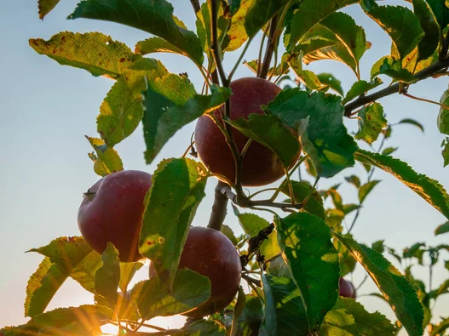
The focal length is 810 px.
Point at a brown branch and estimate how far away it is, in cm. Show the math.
Location: (269, 48)
Edge pixels: (262, 77), (277, 15)
Size in pixels = √((277 − 262)² + (77 − 15)²) = 64 px
Real size ≈ 4.8 cm
Distance from the camera = focal length × real size / size in pixels = 810 × 4.8 / 64 = 60.8 cm
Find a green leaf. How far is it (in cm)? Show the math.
Location: (170, 212)
Edge pixels: (157, 271), (184, 158)
Size in pixels = √((184 − 157)² + (271 − 158)²) = 116 px
Real size ≈ 7.5 cm
Distance from the camera = focal length × real size / size in pixels = 810 × 7.5 / 116 = 52.4 cm
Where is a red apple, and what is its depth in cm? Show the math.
Location: (256, 152)
Edge pixels: (242, 183), (244, 78)
Size in pixels = √((244 − 242)² + (183 − 78)²) = 105 px
Real size ≈ 7.4 cm
Distance from the camera = focal length × real size / size in pixels = 810 × 7.4 / 105 = 57.1 cm
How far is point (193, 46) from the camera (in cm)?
52.9
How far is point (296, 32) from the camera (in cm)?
60.3
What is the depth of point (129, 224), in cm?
58.9
